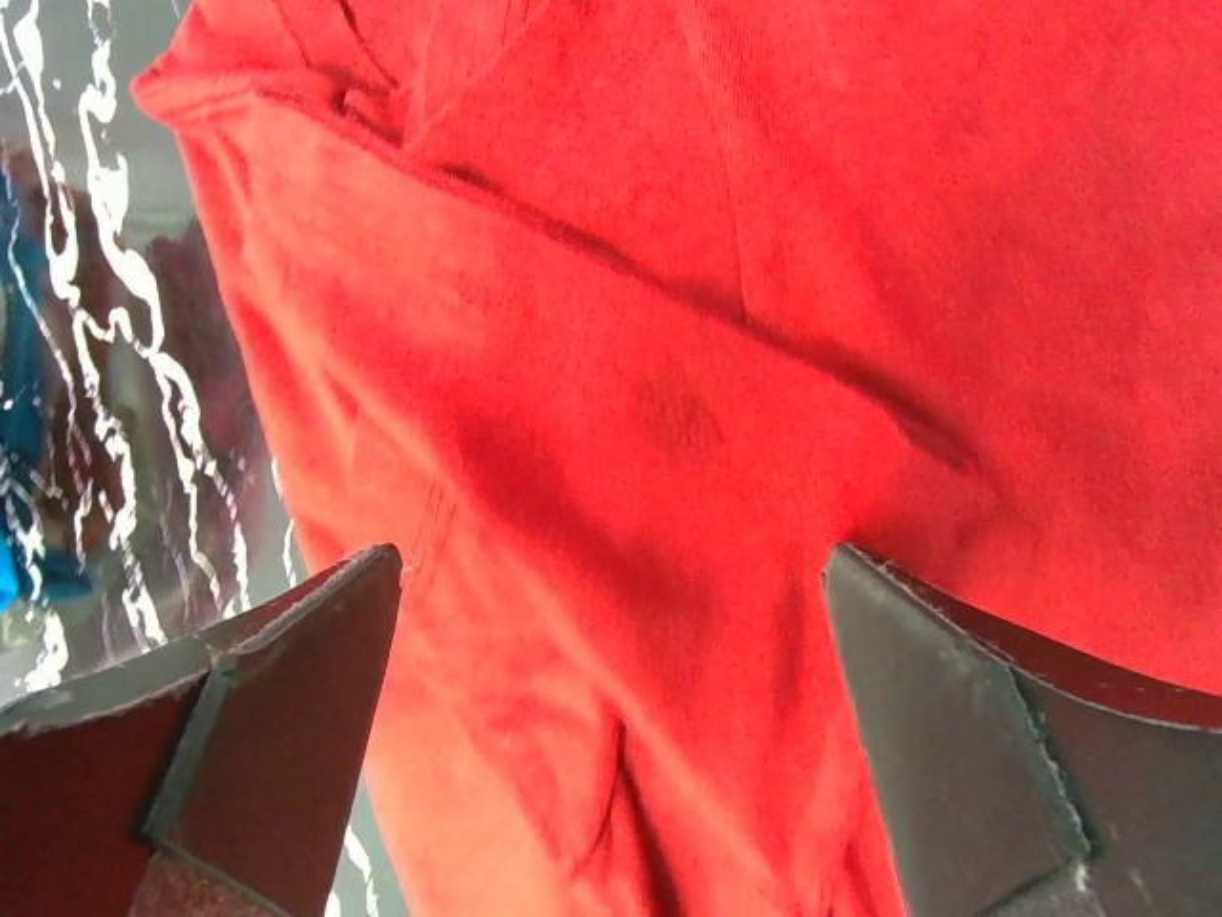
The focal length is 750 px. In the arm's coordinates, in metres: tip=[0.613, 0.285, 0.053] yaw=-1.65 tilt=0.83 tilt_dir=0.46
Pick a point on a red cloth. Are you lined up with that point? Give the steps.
Red cloth: pixel (631, 304)
Going straight down, the gripper lands at: (660, 536)
Gap right in the image ≈ -0.006 m
Gap up in the image ≈ 0.051 m
Image right, in the arm's axes = (cos(yaw), sin(yaw)) = (cos(-1.65), sin(-1.65)) = (-0.079, -0.997)
Image up, in the arm's axes = (-sin(yaw), cos(yaw)) = (0.997, -0.079)
Move = gap right × image right + gap up × image up = -0.006 × (-0.079, -0.997) + 0.051 × (0.997, -0.079) = (0.051, 0.002) m
Goal = tip + move = (0.613, 0.285) + (0.051, 0.002) = (0.664, 0.287) m
Distance to move = √(0.051² + 0.002²) = 0.051 m
Lined up (within 0.02 m)? 0.051 ≥ 0.02, so no
